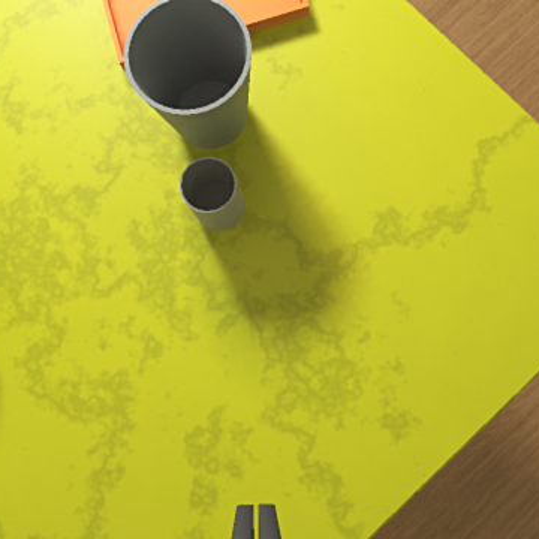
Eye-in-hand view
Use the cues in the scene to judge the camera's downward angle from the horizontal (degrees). approx. 81 degrees
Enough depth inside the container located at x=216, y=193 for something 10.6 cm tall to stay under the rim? no
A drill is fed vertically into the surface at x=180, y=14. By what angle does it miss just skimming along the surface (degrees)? approx. 7 degrees
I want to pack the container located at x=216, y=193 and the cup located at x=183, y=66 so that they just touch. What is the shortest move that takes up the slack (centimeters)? approx. 1.9 cm
